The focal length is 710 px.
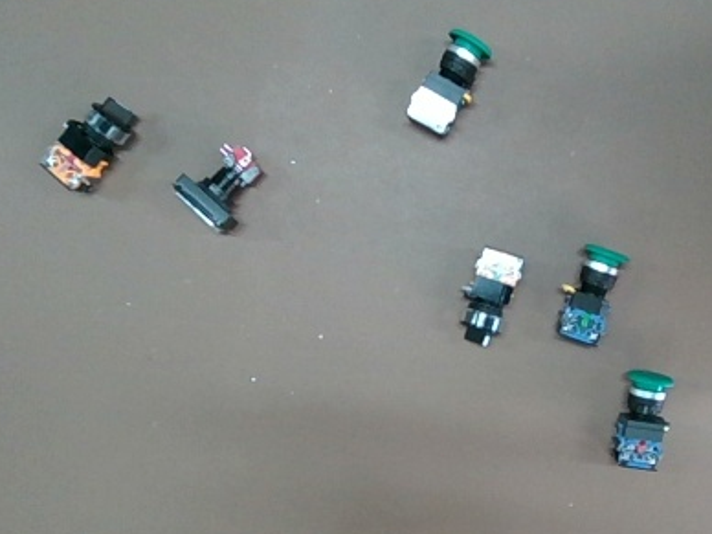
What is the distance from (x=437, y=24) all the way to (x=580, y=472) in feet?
1.283

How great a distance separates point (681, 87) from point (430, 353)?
0.990 feet

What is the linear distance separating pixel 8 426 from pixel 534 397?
0.450 metres

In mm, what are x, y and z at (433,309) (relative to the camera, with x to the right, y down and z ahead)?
(66, 36, 590)

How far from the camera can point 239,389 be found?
0.610 metres

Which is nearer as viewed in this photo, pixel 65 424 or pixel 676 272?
pixel 676 272

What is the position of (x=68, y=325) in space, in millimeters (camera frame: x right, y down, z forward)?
(-239, 51, 628)

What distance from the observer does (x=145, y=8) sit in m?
0.619

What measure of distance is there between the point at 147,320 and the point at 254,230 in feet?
0.387

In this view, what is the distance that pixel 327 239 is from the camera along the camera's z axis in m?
0.601

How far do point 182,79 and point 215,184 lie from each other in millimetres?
95

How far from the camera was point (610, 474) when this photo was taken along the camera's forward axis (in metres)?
0.572

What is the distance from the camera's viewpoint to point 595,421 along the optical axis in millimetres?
574

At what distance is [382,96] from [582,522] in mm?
396

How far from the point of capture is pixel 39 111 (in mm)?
630

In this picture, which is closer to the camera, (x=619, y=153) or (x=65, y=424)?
(x=619, y=153)

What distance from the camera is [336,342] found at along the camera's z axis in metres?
0.600

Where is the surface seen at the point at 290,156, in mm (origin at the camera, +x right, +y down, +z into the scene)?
(-51, -89, 605)

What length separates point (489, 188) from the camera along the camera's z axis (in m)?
0.585

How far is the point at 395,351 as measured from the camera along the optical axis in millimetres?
594
